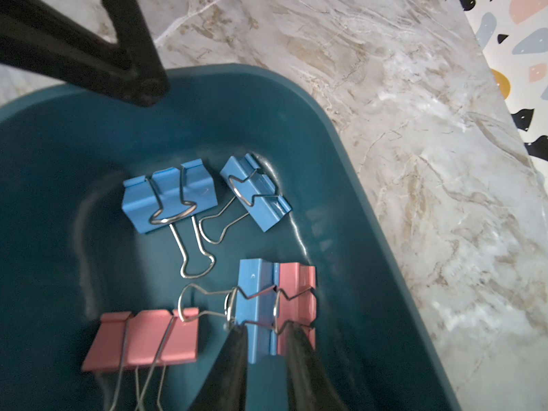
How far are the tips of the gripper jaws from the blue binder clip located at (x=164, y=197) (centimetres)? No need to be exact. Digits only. 9
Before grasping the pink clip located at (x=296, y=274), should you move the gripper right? Yes
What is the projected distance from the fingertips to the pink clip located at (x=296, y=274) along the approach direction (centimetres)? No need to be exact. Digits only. 4
